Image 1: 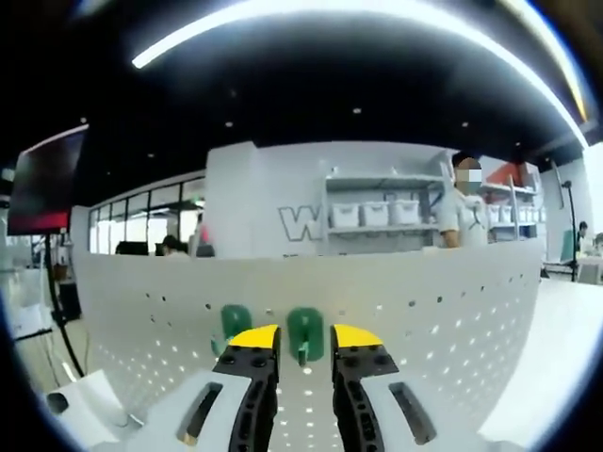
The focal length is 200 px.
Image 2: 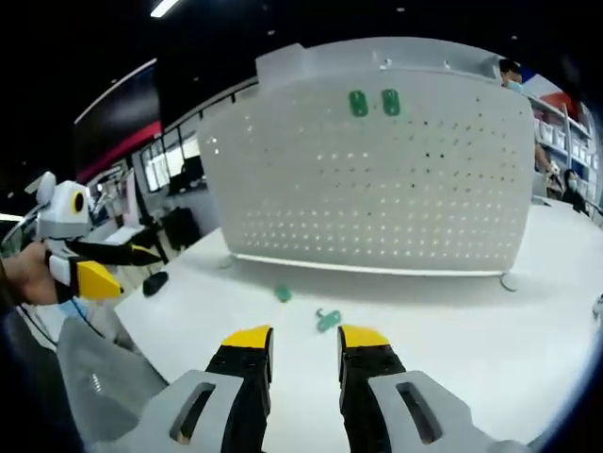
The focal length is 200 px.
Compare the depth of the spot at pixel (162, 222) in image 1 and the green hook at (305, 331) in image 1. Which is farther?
the spot at pixel (162, 222) in image 1

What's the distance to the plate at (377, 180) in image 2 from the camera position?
0.30 m

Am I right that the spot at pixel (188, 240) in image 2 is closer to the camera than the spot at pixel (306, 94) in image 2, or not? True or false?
false

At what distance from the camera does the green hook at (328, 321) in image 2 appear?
0.28 m

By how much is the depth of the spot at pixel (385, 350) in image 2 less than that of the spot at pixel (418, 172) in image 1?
2.40 m

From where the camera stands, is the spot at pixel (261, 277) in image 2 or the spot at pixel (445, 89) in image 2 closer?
the spot at pixel (445, 89) in image 2

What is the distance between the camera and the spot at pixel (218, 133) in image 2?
0.37 m

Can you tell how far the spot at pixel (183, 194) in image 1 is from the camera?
3.39 m

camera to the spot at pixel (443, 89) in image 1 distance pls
1.45 m

